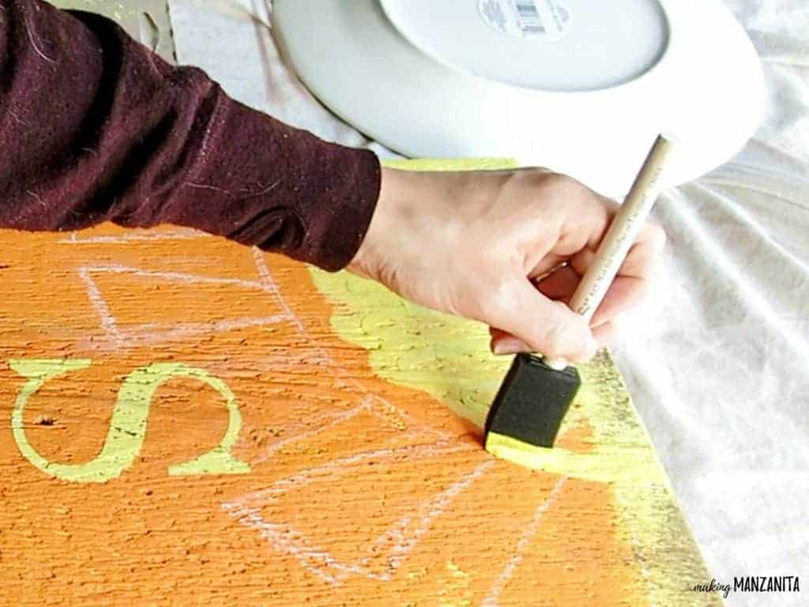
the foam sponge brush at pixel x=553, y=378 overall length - 5.8 inches
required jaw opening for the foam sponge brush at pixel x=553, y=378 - 1.2 inches
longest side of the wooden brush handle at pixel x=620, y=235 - 4.0 inches
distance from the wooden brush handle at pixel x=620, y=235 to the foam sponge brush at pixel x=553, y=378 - 2.7 inches
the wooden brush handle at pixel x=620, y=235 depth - 26.2 inches
